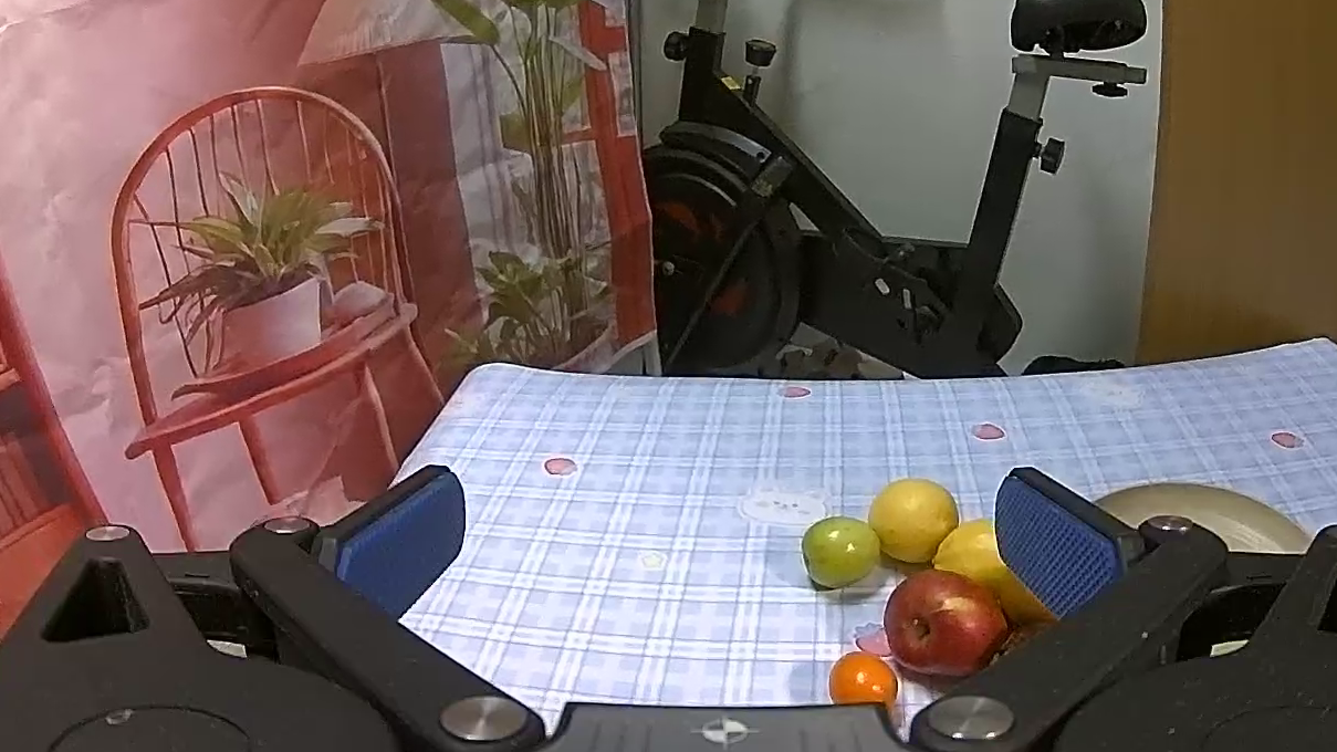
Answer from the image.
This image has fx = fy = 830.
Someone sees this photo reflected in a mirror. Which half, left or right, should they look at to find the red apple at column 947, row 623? left
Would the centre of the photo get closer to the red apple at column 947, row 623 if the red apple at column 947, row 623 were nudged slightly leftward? yes
